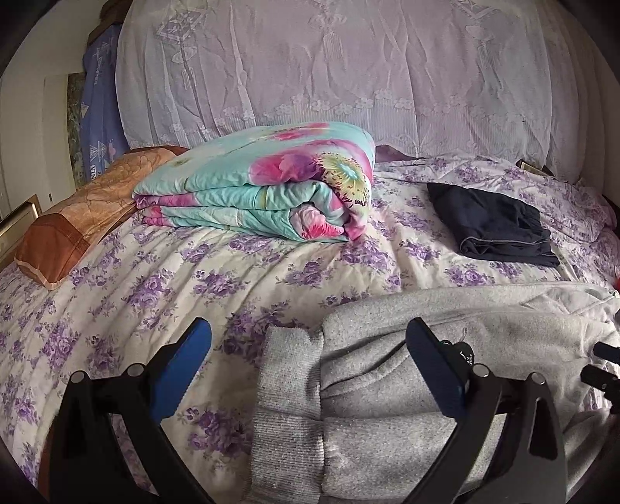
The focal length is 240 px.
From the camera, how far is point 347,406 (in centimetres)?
13.0

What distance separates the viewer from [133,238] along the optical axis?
333 mm

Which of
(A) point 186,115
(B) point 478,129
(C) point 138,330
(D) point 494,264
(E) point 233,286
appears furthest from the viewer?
(A) point 186,115

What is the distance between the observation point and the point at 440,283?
26.5cm

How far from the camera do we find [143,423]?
0.040 meters

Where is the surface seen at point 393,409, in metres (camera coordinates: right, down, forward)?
(0.058, 0.105, 0.128)

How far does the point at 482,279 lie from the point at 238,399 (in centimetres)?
32.7

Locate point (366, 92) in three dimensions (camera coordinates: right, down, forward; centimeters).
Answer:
(16.2, -44.5, 53.3)

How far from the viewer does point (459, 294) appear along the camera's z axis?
0.650 feet

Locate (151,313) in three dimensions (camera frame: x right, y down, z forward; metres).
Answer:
(-0.170, 0.065, 0.213)

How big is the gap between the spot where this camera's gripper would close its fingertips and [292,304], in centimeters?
10.6

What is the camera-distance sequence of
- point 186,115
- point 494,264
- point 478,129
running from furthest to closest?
point 186,115
point 478,129
point 494,264

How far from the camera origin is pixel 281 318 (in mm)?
219

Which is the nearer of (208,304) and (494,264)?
(208,304)

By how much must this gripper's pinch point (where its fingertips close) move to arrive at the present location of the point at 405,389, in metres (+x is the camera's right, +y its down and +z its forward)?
(0.069, 0.061, 0.009)

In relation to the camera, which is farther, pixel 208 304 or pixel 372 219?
pixel 372 219

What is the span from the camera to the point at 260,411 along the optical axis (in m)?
0.126

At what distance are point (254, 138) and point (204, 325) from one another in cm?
46.7

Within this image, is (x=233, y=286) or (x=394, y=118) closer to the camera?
(x=233, y=286)

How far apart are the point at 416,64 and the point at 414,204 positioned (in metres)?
0.423

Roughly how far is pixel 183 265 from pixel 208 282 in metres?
0.056

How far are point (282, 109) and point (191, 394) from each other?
70.2 centimetres

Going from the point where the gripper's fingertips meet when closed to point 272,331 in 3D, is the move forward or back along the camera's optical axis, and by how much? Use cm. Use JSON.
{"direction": "forward", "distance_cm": 3.4}

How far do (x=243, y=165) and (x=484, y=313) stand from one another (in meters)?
0.354

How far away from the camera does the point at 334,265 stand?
278mm

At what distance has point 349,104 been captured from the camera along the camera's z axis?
0.564 meters

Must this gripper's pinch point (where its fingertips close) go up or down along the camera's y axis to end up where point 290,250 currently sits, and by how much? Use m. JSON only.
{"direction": "up", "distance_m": 0.039}
